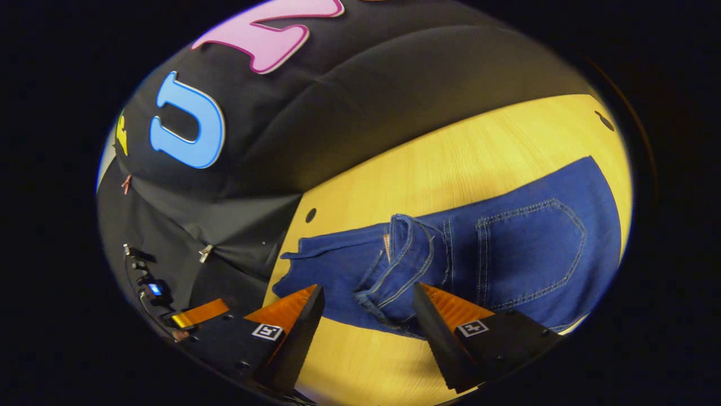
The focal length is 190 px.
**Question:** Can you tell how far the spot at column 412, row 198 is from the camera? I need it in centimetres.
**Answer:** approximately 29.1 cm

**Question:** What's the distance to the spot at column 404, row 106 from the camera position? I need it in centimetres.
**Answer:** approximately 26.1 cm

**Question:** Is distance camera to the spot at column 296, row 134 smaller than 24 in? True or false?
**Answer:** true

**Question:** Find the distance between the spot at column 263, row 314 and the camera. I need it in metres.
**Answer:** approximately 0.085 m

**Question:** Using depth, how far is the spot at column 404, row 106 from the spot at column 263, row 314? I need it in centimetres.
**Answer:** approximately 35.7 cm

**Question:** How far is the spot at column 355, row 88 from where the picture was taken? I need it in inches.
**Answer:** approximately 8.9 in

